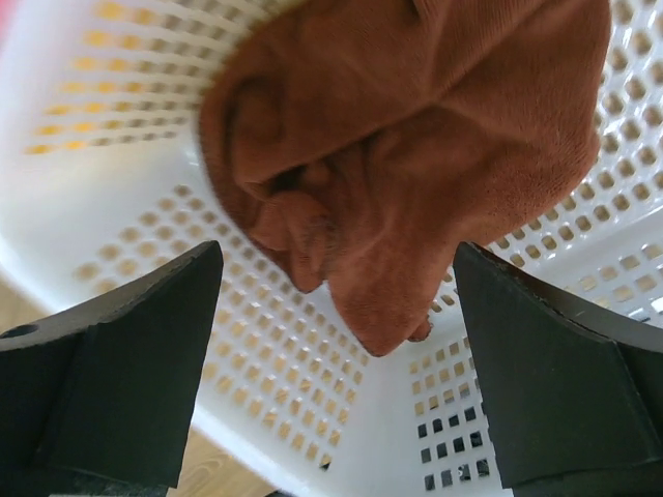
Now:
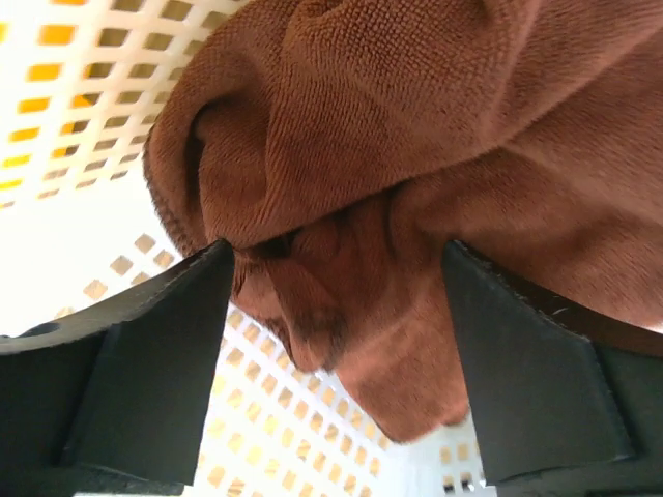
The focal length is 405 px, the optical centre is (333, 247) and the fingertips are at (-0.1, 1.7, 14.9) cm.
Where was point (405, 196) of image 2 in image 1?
[376, 144]
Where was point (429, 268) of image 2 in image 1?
[394, 200]
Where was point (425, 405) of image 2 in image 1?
[396, 319]
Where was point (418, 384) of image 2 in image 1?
[389, 301]
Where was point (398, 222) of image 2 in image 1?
[372, 163]
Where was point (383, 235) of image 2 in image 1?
[363, 173]
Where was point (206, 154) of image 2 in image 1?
[240, 116]
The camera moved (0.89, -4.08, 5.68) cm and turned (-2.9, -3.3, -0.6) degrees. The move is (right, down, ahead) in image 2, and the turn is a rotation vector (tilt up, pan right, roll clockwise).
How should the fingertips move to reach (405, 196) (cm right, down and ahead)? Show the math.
Same point in image 1: (376, 144)
Lens distortion: small
Corrected for the turn = (376, 144) rotated by (2.9, 3.3, 0.6) degrees = (402, 122)
Disparity in y = 122 - 196 = -74 px
Pixels from centre = 122 - 247 = -125 px
Depth = (focal length * move down - pixels from centre * move ahead) / disparity = (405 * (-4.08) - (-125) * 5.68) / (-74) = (-1652.4 - (-710)) / (-74) = -942.4 / (-74) = 12.7 cm
Right of the camera = (x - centre x) * depth / focal length = (405 - 333) * 12.7 / 405 = 2.3 cm
Down from the camera = (y - centre y) * depth / focal length = (196 - 247) * 12.7 / 405 = -1.6 cm
From the fingertips = (right, down, depth) - fingertips = (2.3, -1.6, 12.7) - (-0.1, 1.7, 14.9) = (2.4, -3.3, -2.2) cm
Would the fingertips close on that exact spot? no
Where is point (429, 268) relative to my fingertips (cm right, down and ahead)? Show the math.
Same point in image 1: (394, 200)
Lens distortion: small
Corrected for the turn = (394, 200) rotated by (2.9, 3.3, 0.6) degrees = (419, 179)
Disparity in y = 179 - 268 = -89 px
Pixels from centre = 179 - 247 = -68 px
Depth = (focal length * move down - pixels from centre * move ahead) / disparity = (405 * (-4.08) - (-68) * 5.68) / (-89) = (-1652.4 - (-386.24)) / (-89) = -1266.16 / (-89) = 14.2 cm
Right of the camera = (x - centre x) * depth / focal length = (429 - 333) * 14.2 / 405 = 3.4 cm
Down from the camera = (y - centre y) * depth / focal length = (268 - 247) * 14.2 / 405 = 0.7 cm
From the fingertips = (right, down, depth) - fingertips = (3.4, 0.7, 14.2) - (-0.1, 1.7, 14.9) = (3.5, -1.0, -0.7) cm
Would the fingertips close on that exact spot? maybe
